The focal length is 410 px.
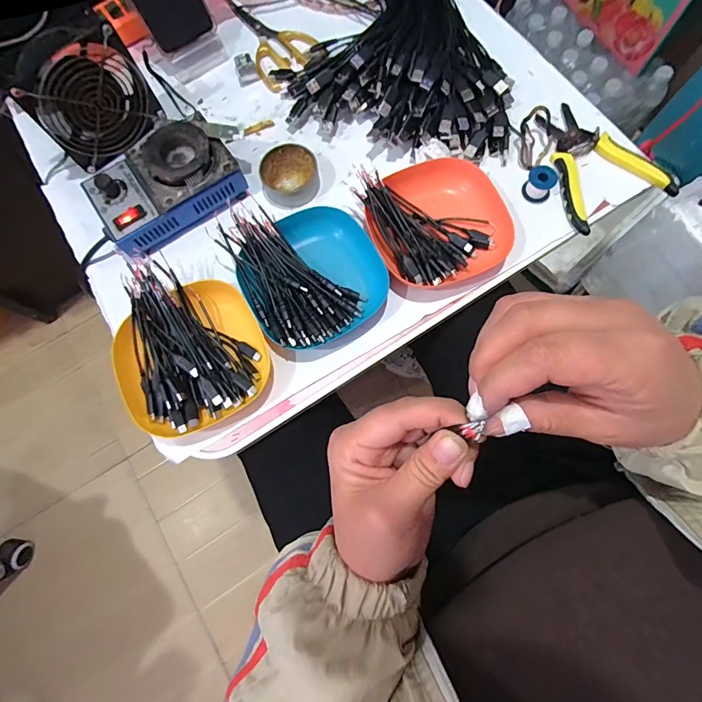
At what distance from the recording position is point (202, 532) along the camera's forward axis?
91.0 centimetres

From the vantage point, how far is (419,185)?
44.2 centimetres

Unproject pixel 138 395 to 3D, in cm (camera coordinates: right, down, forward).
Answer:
(-20.0, 4.1, 39.6)

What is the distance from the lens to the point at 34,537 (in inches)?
34.49

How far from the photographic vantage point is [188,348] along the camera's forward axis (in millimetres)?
404

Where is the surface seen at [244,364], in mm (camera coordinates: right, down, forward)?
(-105, 12, 414)

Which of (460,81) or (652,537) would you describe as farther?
(460,81)

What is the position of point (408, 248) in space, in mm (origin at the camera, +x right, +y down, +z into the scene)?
(59, -106, 421)

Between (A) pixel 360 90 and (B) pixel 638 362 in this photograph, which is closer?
(B) pixel 638 362

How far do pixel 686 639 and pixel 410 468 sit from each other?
5.36 inches

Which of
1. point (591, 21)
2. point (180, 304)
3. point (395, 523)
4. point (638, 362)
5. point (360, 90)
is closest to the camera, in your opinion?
point (638, 362)

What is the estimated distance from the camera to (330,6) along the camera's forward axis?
533 millimetres

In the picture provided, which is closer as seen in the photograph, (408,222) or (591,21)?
(408,222)

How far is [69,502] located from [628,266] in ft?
3.70

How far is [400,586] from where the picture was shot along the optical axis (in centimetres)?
23.3

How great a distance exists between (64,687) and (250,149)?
40.18 inches

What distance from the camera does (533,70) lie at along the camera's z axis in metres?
0.49

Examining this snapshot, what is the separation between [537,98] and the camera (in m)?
0.48

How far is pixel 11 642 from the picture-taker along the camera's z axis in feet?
2.69

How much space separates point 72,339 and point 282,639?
38.48 inches

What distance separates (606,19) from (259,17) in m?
0.71

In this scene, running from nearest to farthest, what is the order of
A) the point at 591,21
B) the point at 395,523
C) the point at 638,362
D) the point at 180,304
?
the point at 638,362 < the point at 395,523 < the point at 180,304 < the point at 591,21

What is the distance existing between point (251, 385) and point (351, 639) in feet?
0.76
